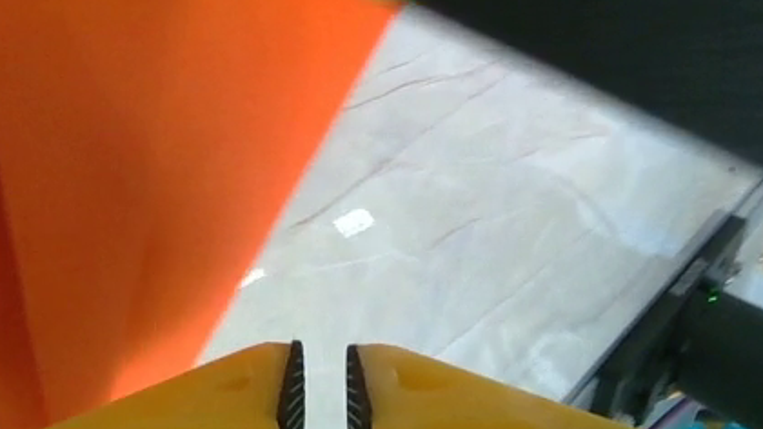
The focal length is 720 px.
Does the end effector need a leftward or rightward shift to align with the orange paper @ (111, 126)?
Confirmed: left.
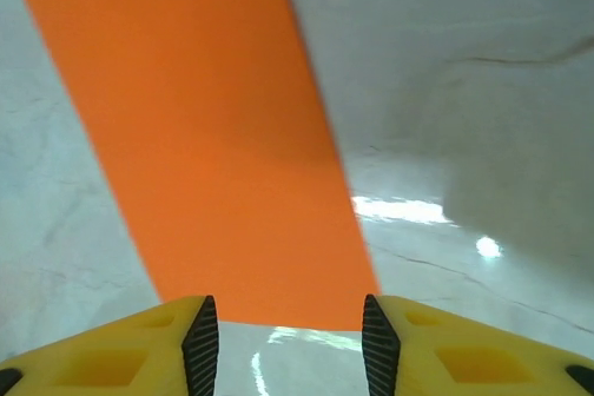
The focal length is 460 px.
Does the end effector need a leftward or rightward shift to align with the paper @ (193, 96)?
Confirmed: left.
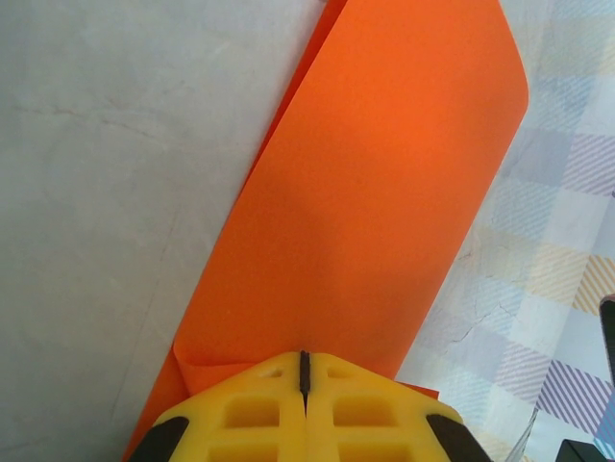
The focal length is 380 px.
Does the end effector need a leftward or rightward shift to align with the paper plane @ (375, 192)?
Confirmed: right.
